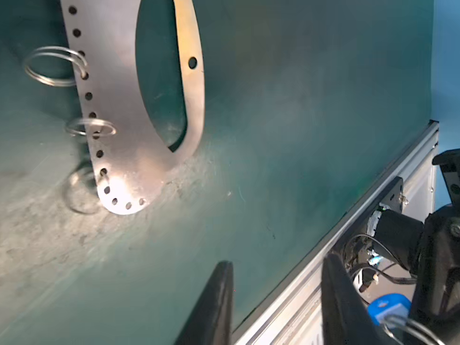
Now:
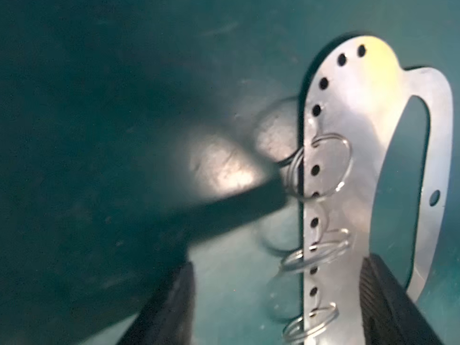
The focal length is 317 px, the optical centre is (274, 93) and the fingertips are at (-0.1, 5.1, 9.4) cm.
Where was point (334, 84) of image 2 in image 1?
out of view
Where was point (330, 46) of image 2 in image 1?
out of view
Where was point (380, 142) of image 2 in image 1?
[129, 3]
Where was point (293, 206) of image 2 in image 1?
[57, 37]
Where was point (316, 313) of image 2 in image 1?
[99, 134]
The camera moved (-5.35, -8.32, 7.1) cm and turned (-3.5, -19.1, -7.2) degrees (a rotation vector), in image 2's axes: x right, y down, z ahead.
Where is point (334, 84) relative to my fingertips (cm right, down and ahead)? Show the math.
Same point in image 1: out of view, so can't triangulate
Depth by eye ≈ 10.5 cm
Right of the camera = (x - centre x) * depth / focal length = (334 - 274) * 10.5 / 317 = 2.0 cm
Down from the camera = (y - centre y) * depth / focal length = (84 - 93) * 10.5 / 317 = -0.3 cm
From the fingertips = (right, down, depth) - fingertips = (2.0, -0.3, 10.5) - (-0.1, 5.1, 9.4) = (2.1, -5.4, 1.1) cm
Is that point where the fingertips would close? no
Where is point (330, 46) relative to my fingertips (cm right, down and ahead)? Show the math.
Same point in image 1: out of view, so can't triangulate
Depth by eye ≈ 10.1 cm
Right of the camera = (x - centre x) * depth / focal length = (330 - 274) * 10.1 / 317 = 1.8 cm
Down from the camera = (y - centre y) * depth / focal length = (46 - 93) * 10.1 / 317 = -1.5 cm
From the fingertips = (right, down, depth) - fingertips = (1.8, -1.5, 10.1) - (-0.1, 5.1, 9.4) = (1.9, -6.6, 0.7) cm
Is that point where the fingertips would close? no
